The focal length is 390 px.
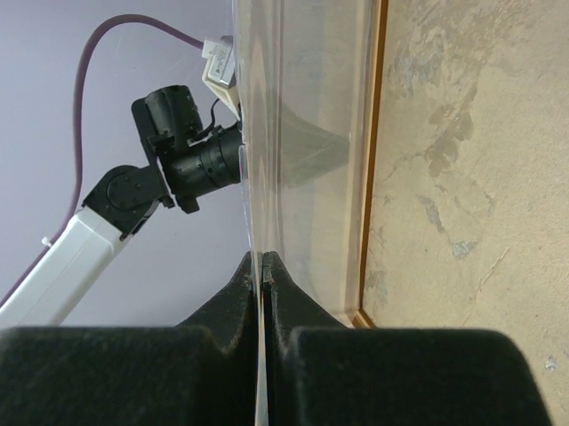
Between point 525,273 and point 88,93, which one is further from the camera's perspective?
point 88,93

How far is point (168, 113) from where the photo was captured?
40.3 centimetres

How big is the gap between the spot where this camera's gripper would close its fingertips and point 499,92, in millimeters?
178

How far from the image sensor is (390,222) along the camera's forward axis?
36.9 centimetres

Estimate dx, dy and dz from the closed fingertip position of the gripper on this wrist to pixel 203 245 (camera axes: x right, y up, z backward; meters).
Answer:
(-0.130, -0.038, -0.503)

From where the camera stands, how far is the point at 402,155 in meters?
0.338

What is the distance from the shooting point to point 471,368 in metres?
0.033

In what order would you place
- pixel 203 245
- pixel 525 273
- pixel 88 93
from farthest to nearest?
pixel 203 245
pixel 88 93
pixel 525 273

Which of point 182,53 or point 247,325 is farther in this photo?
point 182,53

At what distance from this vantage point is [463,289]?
27.4 cm

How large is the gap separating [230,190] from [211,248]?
0.365 feet

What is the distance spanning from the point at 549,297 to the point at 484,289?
0.049 metres

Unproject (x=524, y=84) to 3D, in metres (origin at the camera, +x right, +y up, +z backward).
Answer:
(0.128, 0.069, -0.212)

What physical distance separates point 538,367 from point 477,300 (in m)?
0.053

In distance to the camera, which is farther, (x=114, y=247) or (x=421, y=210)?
(x=114, y=247)

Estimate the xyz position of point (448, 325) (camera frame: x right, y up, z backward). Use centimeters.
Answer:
(12.3, -8.5, -29.4)

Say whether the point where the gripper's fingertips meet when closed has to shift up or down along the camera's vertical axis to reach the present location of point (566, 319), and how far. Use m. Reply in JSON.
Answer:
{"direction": "down", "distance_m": 0.036}

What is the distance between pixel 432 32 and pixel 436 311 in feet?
0.689

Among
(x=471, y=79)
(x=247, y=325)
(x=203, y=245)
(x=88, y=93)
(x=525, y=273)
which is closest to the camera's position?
(x=247, y=325)

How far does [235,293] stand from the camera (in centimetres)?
9.9

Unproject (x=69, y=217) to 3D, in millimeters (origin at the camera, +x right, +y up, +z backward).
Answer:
(-328, -7, -570)

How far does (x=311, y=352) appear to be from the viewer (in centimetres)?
3.3

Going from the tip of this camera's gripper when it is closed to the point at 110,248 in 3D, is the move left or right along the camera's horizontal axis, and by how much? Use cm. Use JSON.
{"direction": "left", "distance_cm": 17.2}

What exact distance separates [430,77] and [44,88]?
0.479m

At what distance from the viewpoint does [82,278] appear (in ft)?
1.272

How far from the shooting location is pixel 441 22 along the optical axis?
273 millimetres

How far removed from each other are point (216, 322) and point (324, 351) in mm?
51
